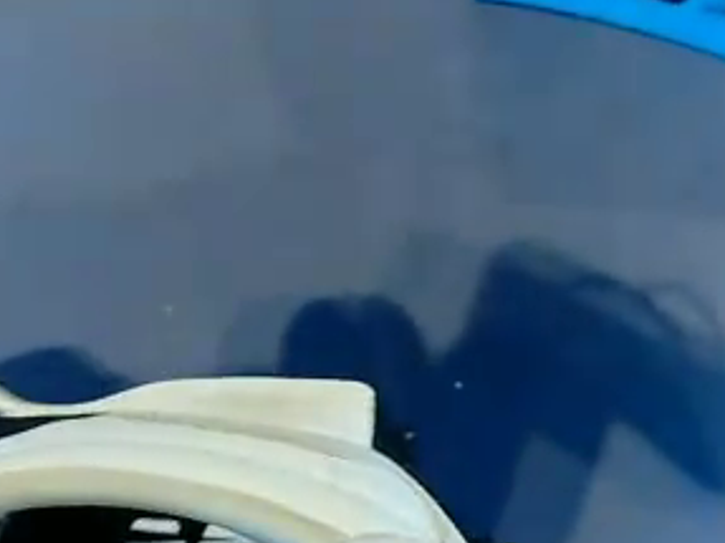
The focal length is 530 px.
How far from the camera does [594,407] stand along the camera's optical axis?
279 mm

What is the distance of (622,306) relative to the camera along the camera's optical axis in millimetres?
291

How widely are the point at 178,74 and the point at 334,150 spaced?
0.105m

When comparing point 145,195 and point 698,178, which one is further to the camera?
point 698,178

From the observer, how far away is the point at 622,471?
27.4 cm

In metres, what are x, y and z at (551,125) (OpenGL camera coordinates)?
(0.111, 0.093, -0.304)

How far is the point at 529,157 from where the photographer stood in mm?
298

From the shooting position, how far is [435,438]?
0.266 m

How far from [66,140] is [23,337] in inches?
4.31

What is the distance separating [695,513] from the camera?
275 mm

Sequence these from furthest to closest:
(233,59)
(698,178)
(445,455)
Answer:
1. (698,178)
2. (233,59)
3. (445,455)

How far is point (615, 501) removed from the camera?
0.887 ft

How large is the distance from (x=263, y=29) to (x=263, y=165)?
8.9 centimetres

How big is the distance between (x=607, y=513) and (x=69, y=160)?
0.376m

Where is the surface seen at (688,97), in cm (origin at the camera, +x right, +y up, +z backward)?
(22.9, 13.9, -32.5)

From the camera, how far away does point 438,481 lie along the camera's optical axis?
26.2 cm

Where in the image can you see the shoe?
(135, 496)
